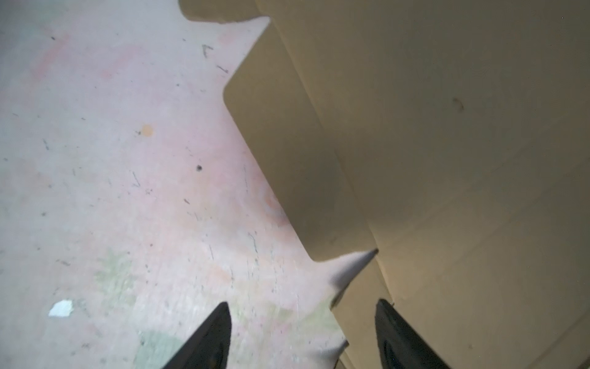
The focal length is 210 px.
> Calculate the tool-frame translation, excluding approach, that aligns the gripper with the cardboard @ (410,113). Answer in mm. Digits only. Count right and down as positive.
(+82, -68)
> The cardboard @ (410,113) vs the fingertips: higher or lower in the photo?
Higher
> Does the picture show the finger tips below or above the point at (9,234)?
Below
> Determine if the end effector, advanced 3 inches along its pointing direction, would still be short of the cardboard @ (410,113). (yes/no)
Yes
